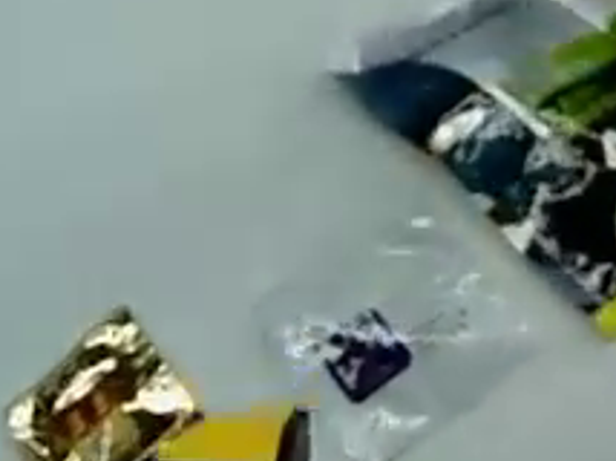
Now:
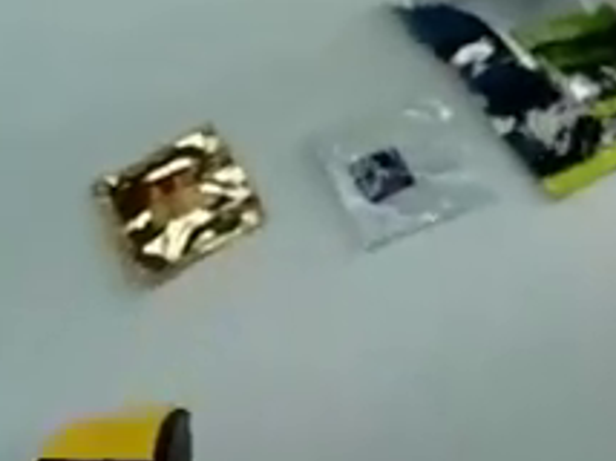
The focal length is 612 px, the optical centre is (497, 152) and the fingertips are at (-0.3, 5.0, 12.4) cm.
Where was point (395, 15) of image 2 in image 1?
[344, 88]
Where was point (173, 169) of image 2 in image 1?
[91, 382]
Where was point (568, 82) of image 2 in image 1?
[598, 145]
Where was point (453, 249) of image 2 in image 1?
[482, 455]
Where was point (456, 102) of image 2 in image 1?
[449, 209]
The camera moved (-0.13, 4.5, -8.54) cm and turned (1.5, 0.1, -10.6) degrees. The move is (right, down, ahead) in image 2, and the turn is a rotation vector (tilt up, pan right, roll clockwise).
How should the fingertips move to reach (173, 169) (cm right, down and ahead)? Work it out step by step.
Match in image 1: (91, 382)
Lens distortion: too large to triangulate
Depth ≈ 23.8 cm
Right of the camera ≈ -14.0 cm
Down from the camera ≈ 0.7 cm
Offset = (right, down, depth) - fingertips = (-14.0, 0.7, 23.8) - (-0.3, 5.0, 12.4) = (-13.7, -4.3, 11.4) cm
Would the fingertips close on that exact spot? no
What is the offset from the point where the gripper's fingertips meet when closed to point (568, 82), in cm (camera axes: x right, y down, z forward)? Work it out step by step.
Match in image 1: (598, 145)
Lens distortion: small
Without the rotation = (598, 145) rotated by (-1.5, -0.1, 10.6) degrees = (595, 180)
Shift in y = 180 - 82 = 98 px
Pixels from centre = 180 - 152 = 28 px
Depth = (focal length × move down - pixels from centre × move ahead) / shift = (612 × 4.5 - 28 × (-8.54)) / 98 = (2754 - (-239.12)) / 98 = 2993.12 / 98 = 30.5 cm
Right of the camera = (x - centre x) × depth / focal length = (568 - 497) × 30.5 / 612 = 3.5 cm
Down from the camera = (y - centre y) × depth / focal length = (82 - 152) × 30.5 / 612 = -3.5 cm
Offset = (right, down, depth) - fingertips = (3.5, -3.5, 30.5) - (-0.3, 5.0, 12.4) = (3.8, -8.5, 18.1) cm
Would the fingertips close on that exact spot? no
